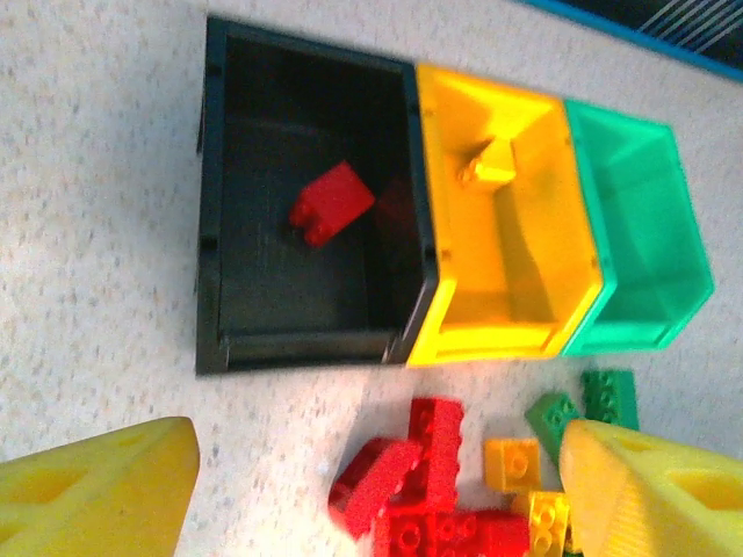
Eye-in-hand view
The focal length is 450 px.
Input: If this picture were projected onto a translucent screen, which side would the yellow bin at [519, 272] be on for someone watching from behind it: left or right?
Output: left
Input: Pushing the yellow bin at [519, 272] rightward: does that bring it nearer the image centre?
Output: no
